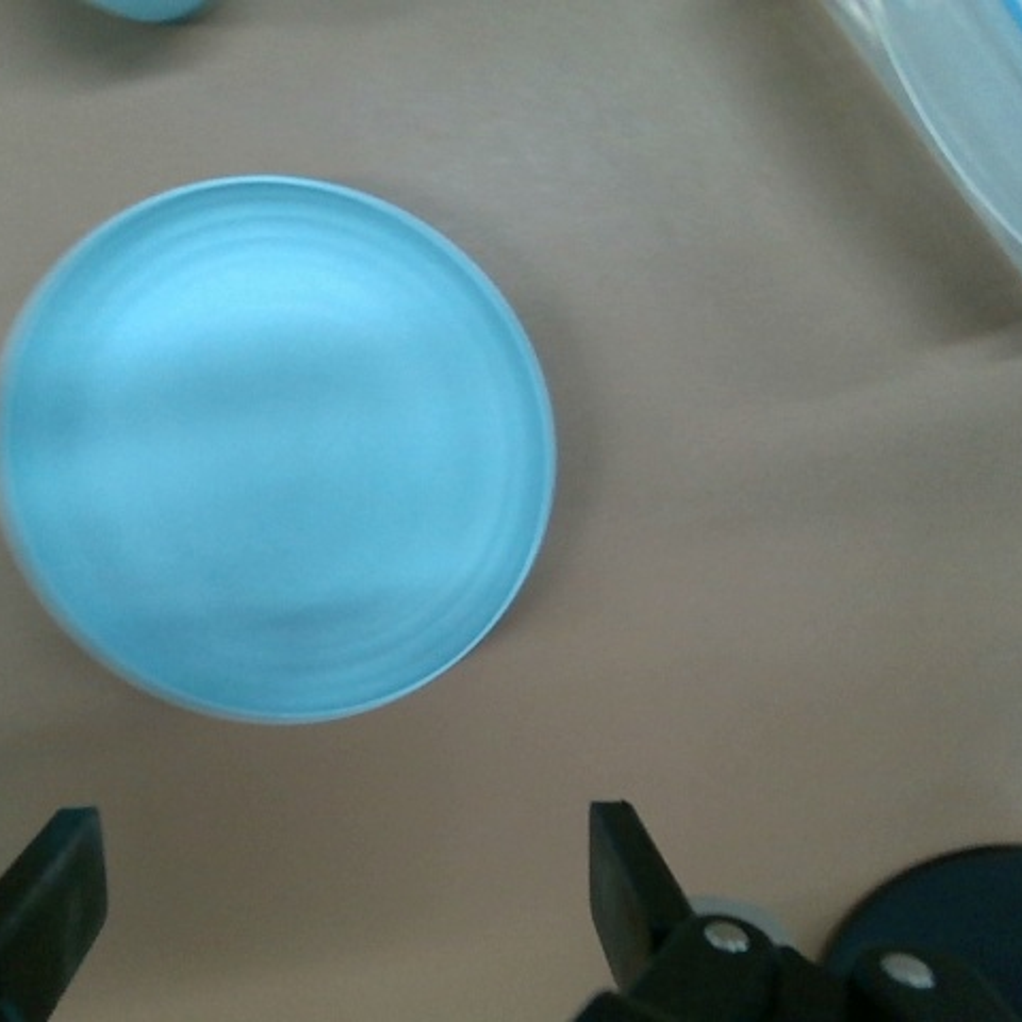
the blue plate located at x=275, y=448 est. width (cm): 20.5
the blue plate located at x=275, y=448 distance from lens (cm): 30.7
